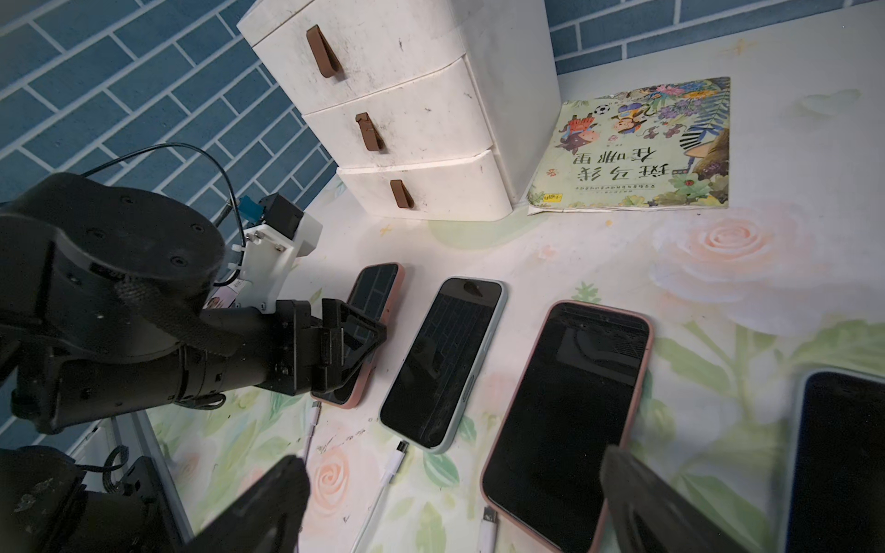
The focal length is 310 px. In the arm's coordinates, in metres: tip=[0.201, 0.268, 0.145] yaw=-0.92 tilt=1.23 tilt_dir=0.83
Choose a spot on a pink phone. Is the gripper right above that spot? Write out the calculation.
Pink phone: at (579, 392)
Spot straight below the gripper: (545, 522)
Error right in the image ≈ 0.036 m
Error up in the image ≈ 0.067 m
Image right, in the arm's axes = (cos(yaw), sin(yaw)) = (cos(-0.92), sin(-0.92)) = (0.606, -0.796)
Image up, in the arm's axes = (-sin(yaw), cos(yaw)) = (0.796, 0.606)
Move = error right × image right + error up × image up = 0.036 × (0.606, -0.796) + 0.067 × (0.796, 0.606) = (0.075, 0.012) m
Target = tip + move = (0.201, 0.268) + (0.075, 0.012) = (0.276, 0.280) m
Length of the move = √(0.075² + 0.012²) = 0.076 m
Lined up (within 0.02 m)? 0.076 ≥ 0.02, so no
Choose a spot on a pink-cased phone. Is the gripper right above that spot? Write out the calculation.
Pink-cased phone: at (591, 306)
Spot straight below the gripper: (545, 522)
Error right in the image ≈ 0.062 m
Error up in the image ≈ 0.128 m
Image right, in the arm's axes = (cos(yaw), sin(yaw)) = (cos(-0.92), sin(-0.92)) = (0.606, -0.796)
Image up, in the arm's axes = (-sin(yaw), cos(yaw)) = (0.796, 0.606)
Move = error right × image right + error up × image up = 0.062 × (0.606, -0.796) + 0.128 × (0.796, 0.606) = (0.139, 0.028) m
Target = tip + move = (0.201, 0.268) + (0.139, 0.028) = (0.340, 0.296) m
Length of the move = √(0.139² + 0.028²) = 0.142 m
Lined up (within 0.02 m)? 0.142 ≥ 0.02, so no
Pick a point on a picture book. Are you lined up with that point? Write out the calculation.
Picture book: at (637, 150)
Spot straight below the gripper: (545, 522)
Error right in the image ≈ 0.154 m
Error up in the image ≈ 0.293 m
Image right, in the arm's axes = (cos(yaw), sin(yaw)) = (cos(-0.92), sin(-0.92)) = (0.606, -0.796)
Image up, in the arm's axes = (-sin(yaw), cos(yaw)) = (0.796, 0.606)
Move = error right × image right + error up × image up = 0.154 × (0.606, -0.796) + 0.293 × (0.796, 0.606) = (0.327, 0.055) m
Target = tip + move = (0.201, 0.268) + (0.327, 0.055) = (0.528, 0.323) m
Length of the move = √(0.327² + 0.055²) = 0.332 m
Lined up (within 0.02 m)? 0.332 ≥ 0.02, so no
